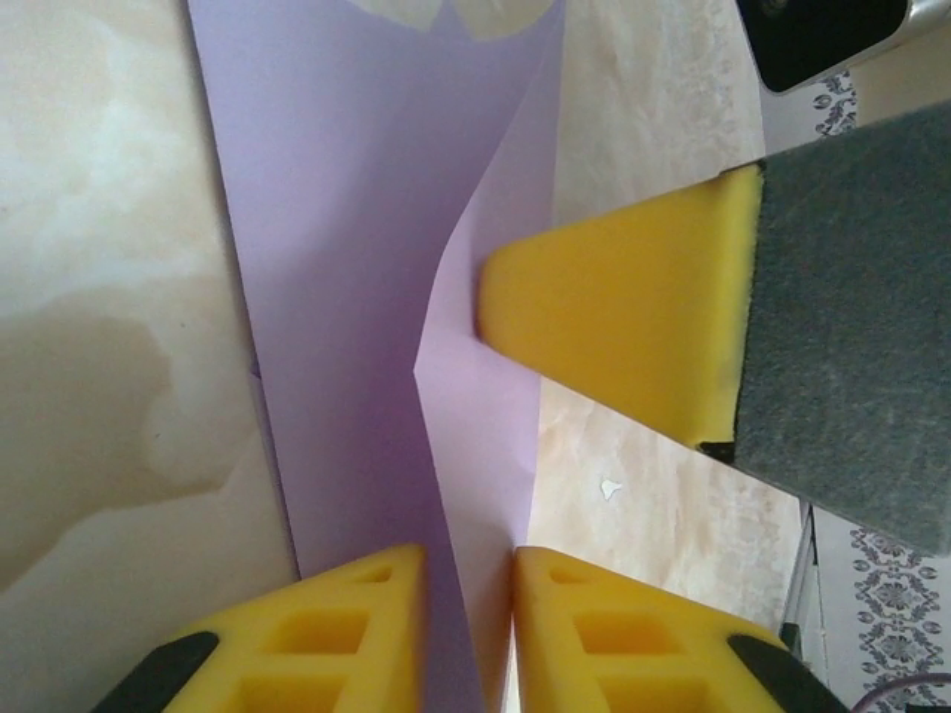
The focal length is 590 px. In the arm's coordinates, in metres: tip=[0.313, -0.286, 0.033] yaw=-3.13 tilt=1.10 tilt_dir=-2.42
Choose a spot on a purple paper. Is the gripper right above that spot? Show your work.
Purple paper: pixel (361, 125)
Spot straight below the gripper: (383, 562)
Offset right in the picture ≈ -0.011 m
Offset up in the picture ≈ 0.078 m
Picture right, in the arm's axes = (cos(yaw), sin(yaw)) = (cos(-3.13), sin(-3.13)) = (-1.000, -0.012)
Picture up, in the arm's axes = (-sin(yaw), cos(yaw)) = (0.012, -1.000)
Move = offset right × picture right + offset up × picture up = -0.011 × (-1.000, -0.012) + 0.078 × (0.012, -1.000) = (0.012, -0.078) m
New position = tip + move = (0.313, -0.286) + (0.012, -0.078) = (0.325, -0.364) m
Distance to move = √(0.012² + (-0.078)²) = 0.079 m
Lined up (within 0.02 m)? 0.079 ≥ 0.02, so no
